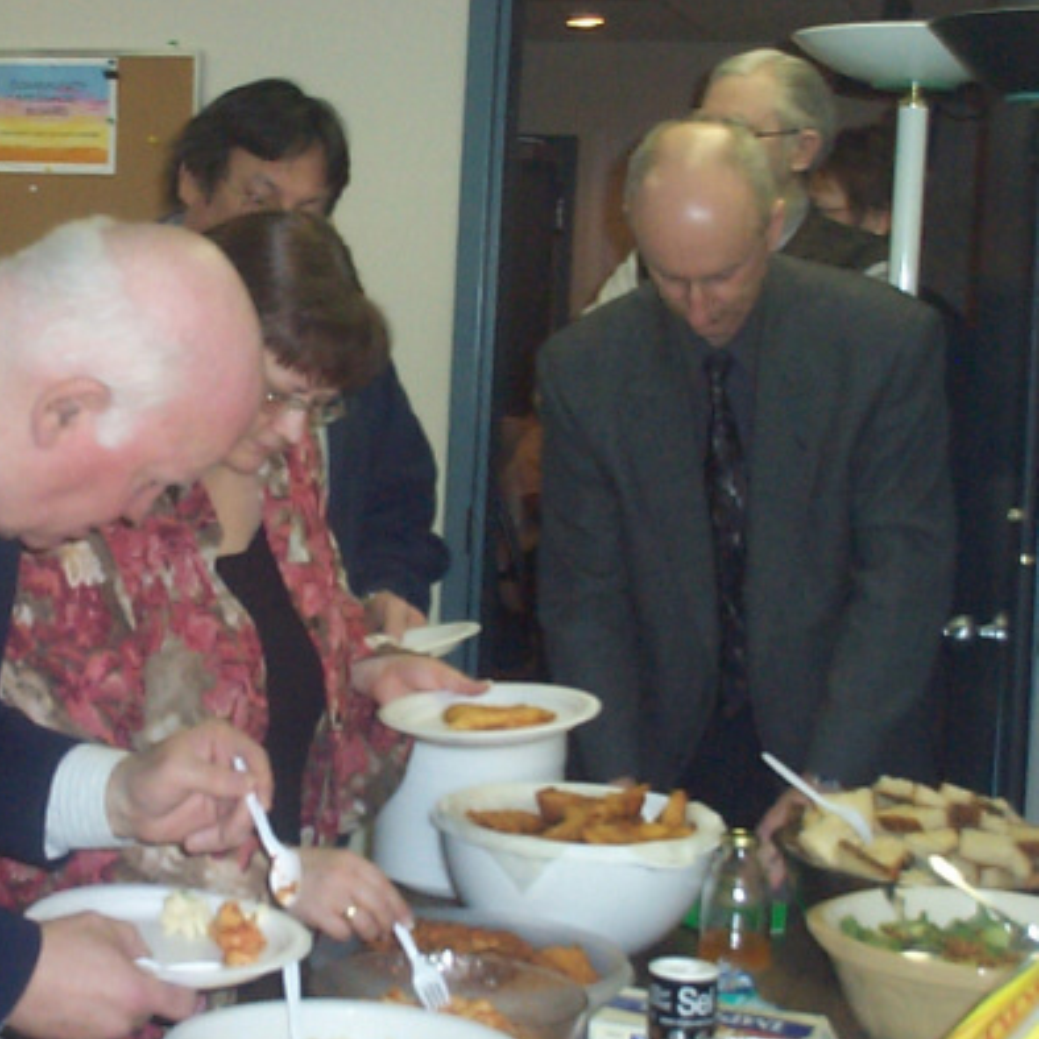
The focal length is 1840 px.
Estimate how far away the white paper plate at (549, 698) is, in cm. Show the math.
Opposite edges: (379, 713), (598, 713)
Actual span ≈ 23.7 cm
Apparent span = 598 - 379 = 219 px
Depth = focal length * actual span / apparent span = 1840 * 23.7 / 219 = 199.1 cm
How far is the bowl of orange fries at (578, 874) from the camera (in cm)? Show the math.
Opposite edges: (432, 818), (707, 874)
Actual span ≈ 26.2 cm
Apparent span = sqrt((707 - 432)^2 + (874 - 818)^2) = 281 px
Depth = focal length * actual span / apparent span = 1840 * 26.2 / 281 = 171.6 cm
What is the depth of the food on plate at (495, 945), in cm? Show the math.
Opposite edges: (410, 931), (595, 967)
Actual span ≈ 16.4 cm
Apparent span = sqrt((595 - 410)^2 + (967 - 931)^2) = 188 px
Depth = focal length * actual span / apparent span = 1840 * 16.4 / 188 = 160.5 cm
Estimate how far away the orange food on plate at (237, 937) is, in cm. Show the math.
Opposite edges: (236, 900), (236, 966)
Actual span ≈ 5.3 cm
Apparent span = 966 - 900 = 66 px
Depth = focal length * actual span / apparent span = 1840 * 5.3 / 66 = 147.8 cm
